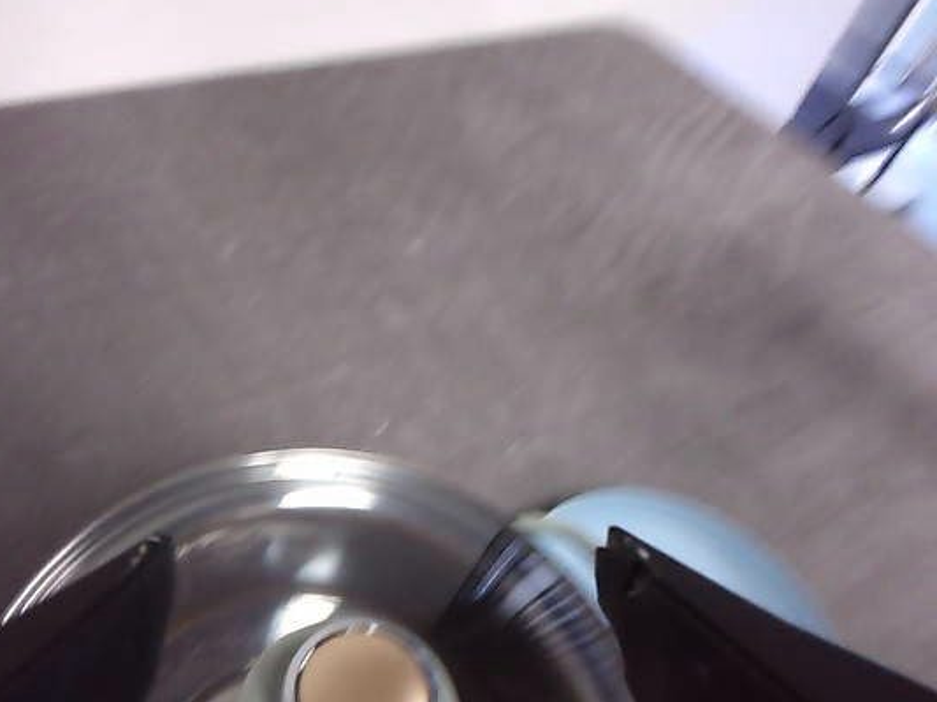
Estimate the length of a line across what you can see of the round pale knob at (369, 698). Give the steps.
True span: about 4.0 cm
Opposite edges: (296, 698), (431, 698)
Span in the image = 431 - 296 = 135 px
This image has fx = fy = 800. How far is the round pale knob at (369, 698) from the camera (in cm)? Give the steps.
Depth = focal length * true span / span in the image = 800 * 4.0 / 135 = 23.7 cm
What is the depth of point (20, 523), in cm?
44.5
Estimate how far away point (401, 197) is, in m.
0.702
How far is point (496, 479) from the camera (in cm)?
52.8
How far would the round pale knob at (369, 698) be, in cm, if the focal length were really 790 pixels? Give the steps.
Depth = focal length * true span / span in the image = 790 * 4.0 / 135 = 23.4 cm
